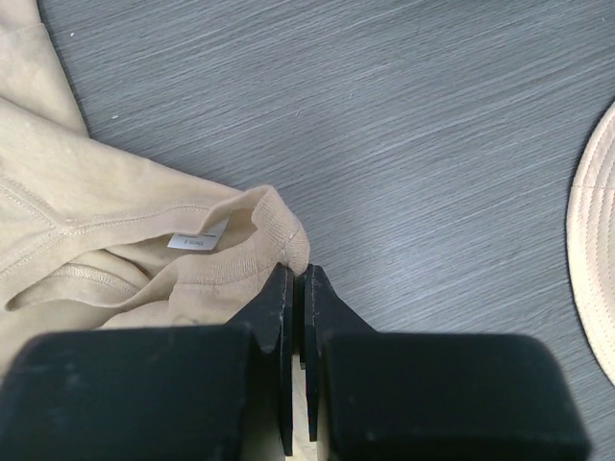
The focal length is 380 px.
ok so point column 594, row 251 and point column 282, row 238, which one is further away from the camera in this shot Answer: point column 594, row 251
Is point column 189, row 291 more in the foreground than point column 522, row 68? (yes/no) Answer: yes
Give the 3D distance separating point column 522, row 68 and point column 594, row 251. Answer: roughly 5.4 inches
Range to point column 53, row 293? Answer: roughly 9.1 inches
